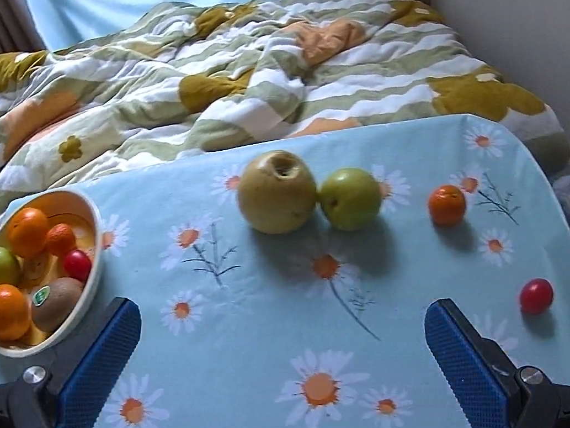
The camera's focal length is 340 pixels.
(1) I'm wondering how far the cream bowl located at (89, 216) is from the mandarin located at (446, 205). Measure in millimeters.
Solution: ~353 millimeters.
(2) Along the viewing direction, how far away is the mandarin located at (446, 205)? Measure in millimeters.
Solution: ~270 millimeters.
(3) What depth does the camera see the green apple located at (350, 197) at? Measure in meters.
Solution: ~0.267 meters.
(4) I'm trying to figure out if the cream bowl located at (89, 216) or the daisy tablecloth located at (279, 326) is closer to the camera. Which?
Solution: The daisy tablecloth.
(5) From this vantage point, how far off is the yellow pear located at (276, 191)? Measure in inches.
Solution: ~10.6 inches.
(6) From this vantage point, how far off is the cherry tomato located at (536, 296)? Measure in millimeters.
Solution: ~212 millimeters.
